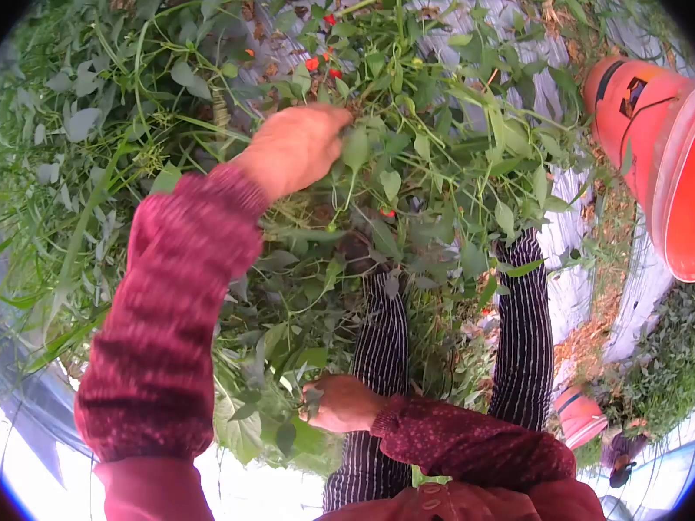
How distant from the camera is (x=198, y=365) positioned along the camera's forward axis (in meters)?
0.160

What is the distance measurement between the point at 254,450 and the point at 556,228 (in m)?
0.792

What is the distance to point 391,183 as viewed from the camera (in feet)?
1.113

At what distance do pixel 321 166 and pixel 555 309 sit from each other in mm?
779

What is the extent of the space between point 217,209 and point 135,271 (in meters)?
0.072

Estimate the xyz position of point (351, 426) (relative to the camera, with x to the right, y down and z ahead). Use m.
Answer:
(0.006, 0.199, 0.278)

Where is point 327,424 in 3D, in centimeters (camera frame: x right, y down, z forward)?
(-2.5, 20.9, 29.5)

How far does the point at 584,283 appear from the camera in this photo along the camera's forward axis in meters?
0.572

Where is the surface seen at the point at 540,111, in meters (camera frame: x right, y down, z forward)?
(0.335, -0.259, 0.320)

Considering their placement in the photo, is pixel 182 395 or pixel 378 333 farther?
pixel 378 333

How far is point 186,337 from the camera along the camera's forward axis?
0.150m

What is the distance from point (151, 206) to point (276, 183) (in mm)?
98

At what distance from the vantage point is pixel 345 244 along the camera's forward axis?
0.644m

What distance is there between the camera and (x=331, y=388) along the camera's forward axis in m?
0.309

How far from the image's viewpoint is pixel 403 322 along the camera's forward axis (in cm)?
55.0

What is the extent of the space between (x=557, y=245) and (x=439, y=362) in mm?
400

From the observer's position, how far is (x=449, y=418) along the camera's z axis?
0.229 metres

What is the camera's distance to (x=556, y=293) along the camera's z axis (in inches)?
22.73

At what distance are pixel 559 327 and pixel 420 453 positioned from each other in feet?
2.539
